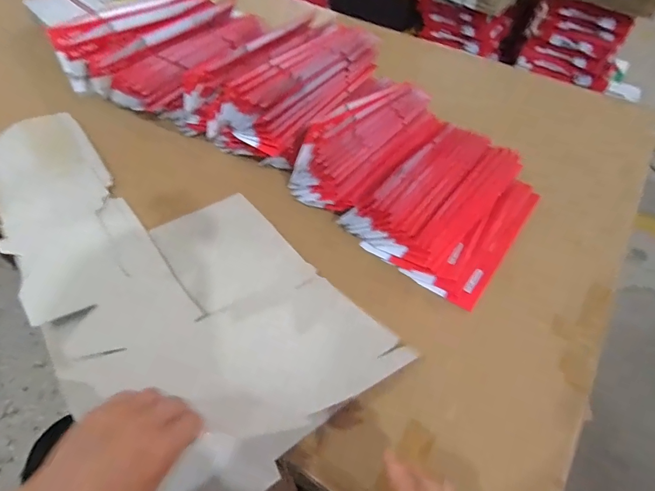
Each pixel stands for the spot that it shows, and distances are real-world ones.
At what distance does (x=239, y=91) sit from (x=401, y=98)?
33.1 cm

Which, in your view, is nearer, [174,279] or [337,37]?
[174,279]

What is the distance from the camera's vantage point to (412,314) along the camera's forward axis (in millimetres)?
629

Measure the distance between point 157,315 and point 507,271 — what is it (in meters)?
0.564

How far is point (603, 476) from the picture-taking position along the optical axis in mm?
1076

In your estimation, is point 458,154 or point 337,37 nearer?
point 458,154

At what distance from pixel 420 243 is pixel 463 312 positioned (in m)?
0.125

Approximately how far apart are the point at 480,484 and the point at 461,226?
15.24 inches

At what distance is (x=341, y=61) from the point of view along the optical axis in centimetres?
78.4

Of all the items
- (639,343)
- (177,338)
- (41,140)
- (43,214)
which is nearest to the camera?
(177,338)

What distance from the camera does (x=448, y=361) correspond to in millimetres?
572

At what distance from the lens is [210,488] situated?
17.88 inches

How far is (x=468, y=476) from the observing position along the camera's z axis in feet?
1.562

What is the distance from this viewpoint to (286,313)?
1.992 ft

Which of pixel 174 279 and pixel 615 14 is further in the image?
pixel 615 14

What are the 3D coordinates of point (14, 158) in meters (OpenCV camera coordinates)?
(-0.579, -0.161, 0.762)

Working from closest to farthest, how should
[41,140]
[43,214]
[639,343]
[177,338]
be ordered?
[177,338], [43,214], [41,140], [639,343]

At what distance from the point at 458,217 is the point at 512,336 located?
21.0 cm

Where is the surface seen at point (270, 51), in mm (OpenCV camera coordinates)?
(-110, -375, 799)

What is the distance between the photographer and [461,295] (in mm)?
651

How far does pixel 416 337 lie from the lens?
1.970 feet

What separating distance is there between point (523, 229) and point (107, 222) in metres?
0.744

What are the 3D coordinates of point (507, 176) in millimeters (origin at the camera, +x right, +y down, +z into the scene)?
(336, -128, 770)
